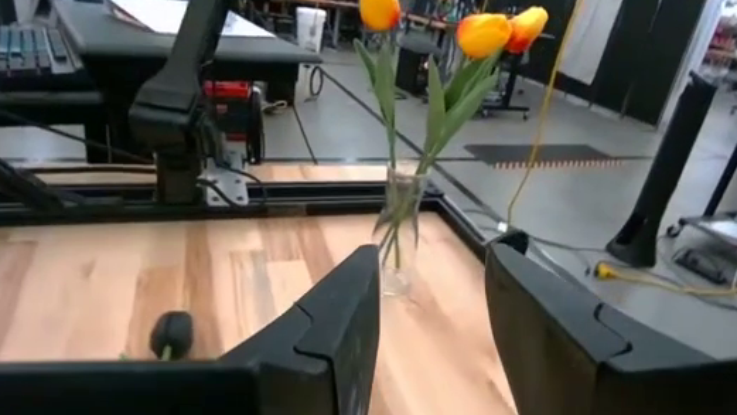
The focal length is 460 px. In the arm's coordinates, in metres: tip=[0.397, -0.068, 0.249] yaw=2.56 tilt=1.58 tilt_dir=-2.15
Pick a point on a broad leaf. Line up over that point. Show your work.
Broad leaf: pixel (434, 85)
Where the gripper would land: below the picture
Offset right in the picture ≈ 0.026 m
Offset up in the picture ≈ 0.304 m
Picture right, in the arm's axes = (cos(yaw), sin(yaw)) = (cos(2.56), sin(2.56)) = (-0.836, 0.549)
Picture up, in the arm's axes = (-sin(yaw), cos(yaw)) = (-0.549, -0.836)
Move = offset right × picture right + offset up × picture up = 0.026 × (-0.836, 0.549) + 0.304 × (-0.549, -0.836) = (-0.189, -0.240) m
Goal = tip + move = (0.397, -0.068) + (-0.189, -0.240) = (0.208, -0.308) m
Length of the move = √((-0.189)² + (-0.240)²) = 0.305 m
Already lined up (within 0.02 m)? 0.305 ≥ 0.02, so no
